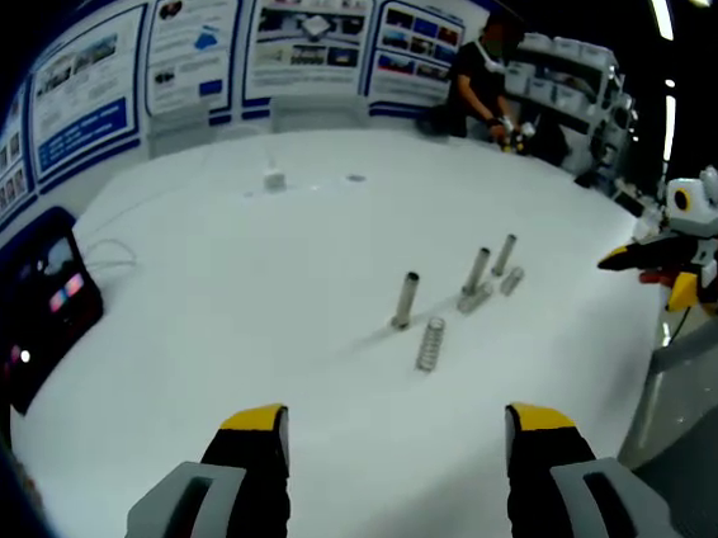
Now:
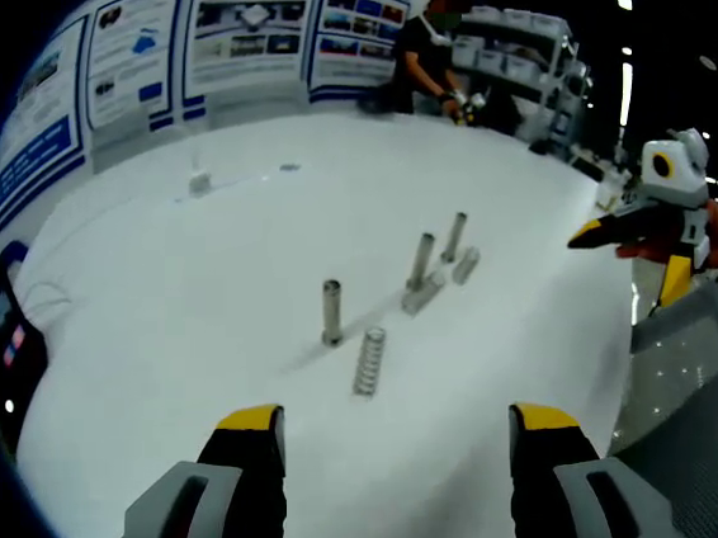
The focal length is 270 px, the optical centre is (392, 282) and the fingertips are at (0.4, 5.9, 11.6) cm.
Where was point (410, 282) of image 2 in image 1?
[465, 288]
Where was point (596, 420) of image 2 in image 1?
[610, 426]
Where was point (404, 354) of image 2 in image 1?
[458, 344]
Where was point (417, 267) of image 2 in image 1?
[473, 275]
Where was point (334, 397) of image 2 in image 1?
[399, 371]
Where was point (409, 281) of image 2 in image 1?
[464, 287]
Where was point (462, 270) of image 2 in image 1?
[508, 284]
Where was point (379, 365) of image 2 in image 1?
[438, 348]
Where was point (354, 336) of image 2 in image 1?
[418, 325]
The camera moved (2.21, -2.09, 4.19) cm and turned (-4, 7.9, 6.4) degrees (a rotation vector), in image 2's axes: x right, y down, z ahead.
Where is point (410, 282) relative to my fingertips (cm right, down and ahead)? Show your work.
In image 1: (465, 288)
Lens distortion: small
With the camera's turn undone = (465, 288) rotated by (4, -7.9, -6.4) degrees = (426, 263)
Disparity in y = 263 - 282 = -19 px
Pixels from centre = 263 - 282 = -19 px
Depth = (focal length * move down - pixels from centre * move ahead) / disparity = (270 * (-2.09) - (-19) * 4.19) / (-19) = (-564.3 - (-79.61)) / (-19) = -484.69 / (-19) = 25.5 cm
Right of the camera = (x - centre x) * depth / focal length = (410 - 392) * 25.5 / 270 = 1.7 cm
Down from the camera = (y - centre y) * depth / focal length = (282 - 282) * 25.5 / 270 = 0.0 cm
From the fingertips = (right, down, depth) - fingertips = (1.7, 0.0, 25.5) - (0.4, 5.9, 11.6) = (1.3, -5.9, 13.9) cm
Between the fingers? no
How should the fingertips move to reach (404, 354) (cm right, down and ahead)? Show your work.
In image 1: (458, 344)
Lens distortion: small
With the camera's turn undone = (458, 344) rotated by (4, -7.9, -6.4) degrees = (424, 318)
Disparity in y = 318 - 354 = -36 px
Pixels from centre = 318 - 282 = 36 px
Depth = (focal length * move down - pixels from centre * move ahead) / disparity = (270 * (-2.09) - 36 * 4.19) / (-36) = (-564.3 - 150.84) / (-36) = -715.14 / (-36) = 19.9 cm
Right of the camera = (x - centre x) * depth / focal length = (404 - 392) * 19.9 / 270 = 0.9 cm
Down from the camera = (y - centre y) * depth / focal length = (354 - 282) * 19.9 / 270 = 5.3 cm
From the fingertips = (right, down, depth) - fingertips = (0.9, 5.3, 19.9) - (0.4, 5.9, 11.6) = (0.5, -0.6, 8.3) cm
Between the fingers? no
